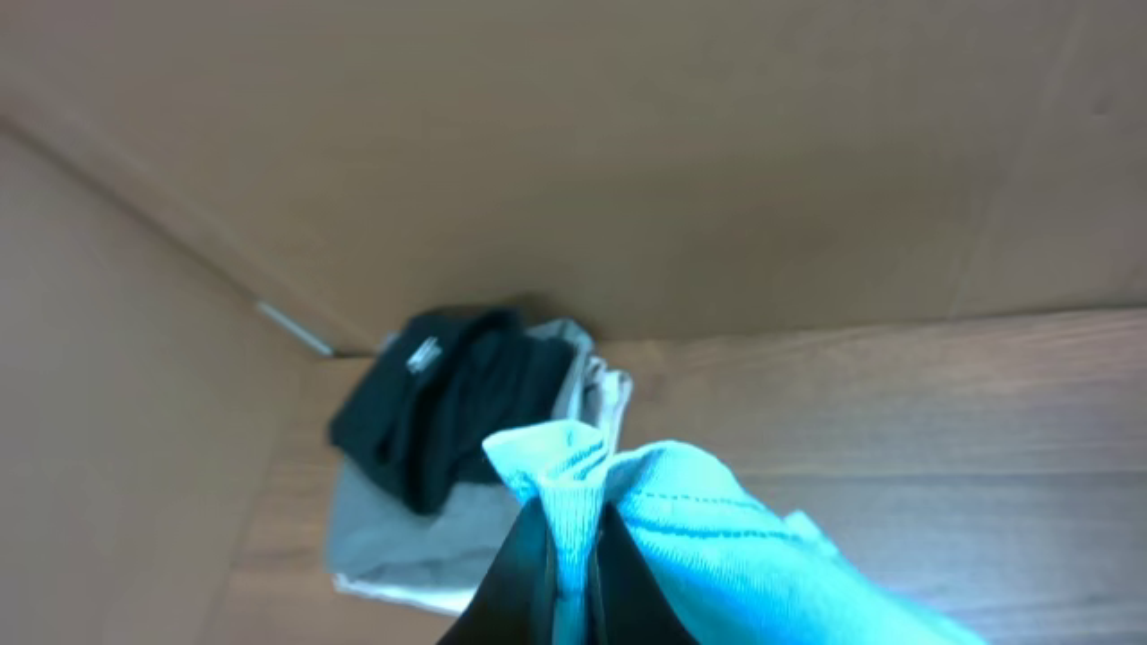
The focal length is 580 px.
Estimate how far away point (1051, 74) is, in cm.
35.5
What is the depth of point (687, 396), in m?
0.63
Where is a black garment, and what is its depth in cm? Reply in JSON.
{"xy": [463, 378], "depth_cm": 53.9}
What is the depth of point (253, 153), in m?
0.47
